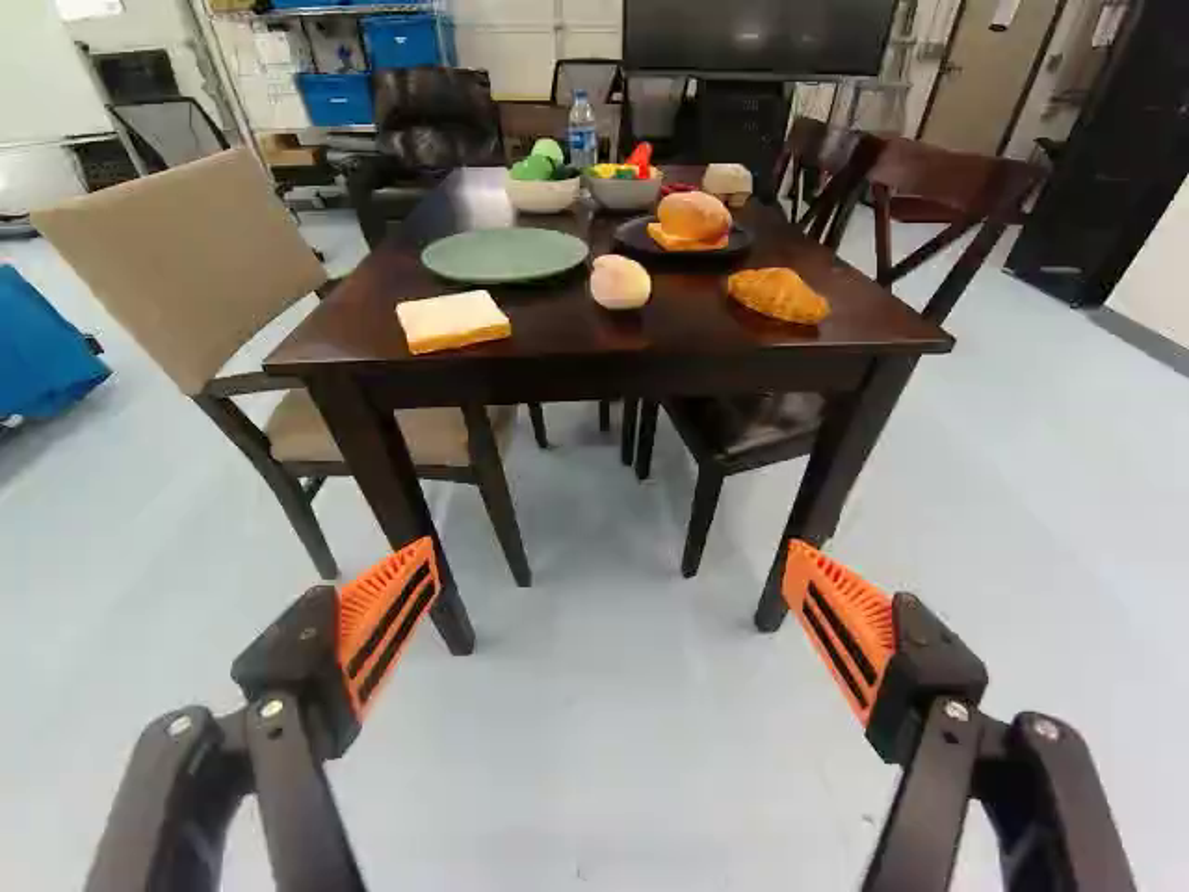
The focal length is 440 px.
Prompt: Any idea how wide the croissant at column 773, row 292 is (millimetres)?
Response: around 55 millimetres

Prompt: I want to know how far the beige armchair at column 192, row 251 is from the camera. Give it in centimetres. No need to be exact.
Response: around 70 centimetres

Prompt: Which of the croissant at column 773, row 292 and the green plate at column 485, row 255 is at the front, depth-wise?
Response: the croissant

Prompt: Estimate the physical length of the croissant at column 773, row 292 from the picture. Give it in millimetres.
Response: around 134 millimetres

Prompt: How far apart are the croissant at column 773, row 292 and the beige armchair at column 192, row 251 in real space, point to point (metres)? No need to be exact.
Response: around 0.91 metres

